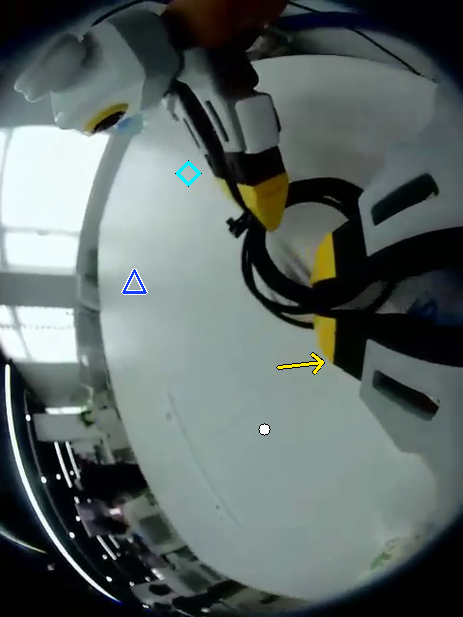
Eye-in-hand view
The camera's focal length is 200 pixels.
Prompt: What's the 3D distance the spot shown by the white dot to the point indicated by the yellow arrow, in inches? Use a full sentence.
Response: In the real scene, the spot shown by the white dot and the point indicated by the yellow arrow are separated by 3.6 inches, point to point.

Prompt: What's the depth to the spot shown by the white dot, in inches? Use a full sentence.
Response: In this image, the depth of the spot shown by the white dot is roughly 6.6 inches.

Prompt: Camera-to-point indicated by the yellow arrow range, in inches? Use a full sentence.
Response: The distance between the lens and the point indicated by the yellow arrow is 5.2 inches.

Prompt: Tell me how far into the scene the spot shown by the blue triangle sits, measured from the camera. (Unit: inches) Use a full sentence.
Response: The depth of the spot shown by the blue triangle is 18.0 inches.

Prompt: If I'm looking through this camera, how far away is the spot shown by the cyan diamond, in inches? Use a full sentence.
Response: The camera is separated from the spot shown by the cyan diamond by 11.5 inches.

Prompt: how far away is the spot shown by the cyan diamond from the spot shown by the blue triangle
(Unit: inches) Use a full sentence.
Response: Measured in 3D, the distance from the spot shown by the blue triangle to the spot shown by the cyan diamond is 11.2 inches.

